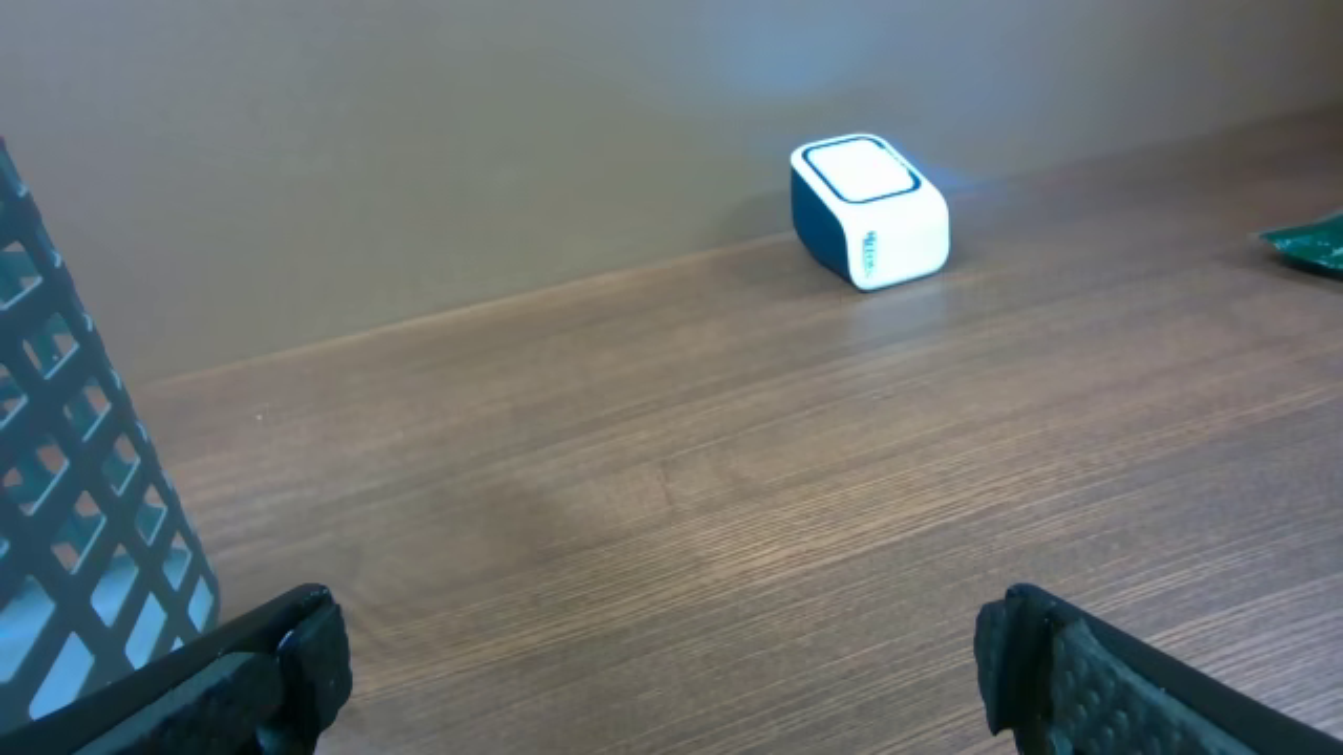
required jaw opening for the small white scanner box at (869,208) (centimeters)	11.4
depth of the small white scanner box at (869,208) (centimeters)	50.4
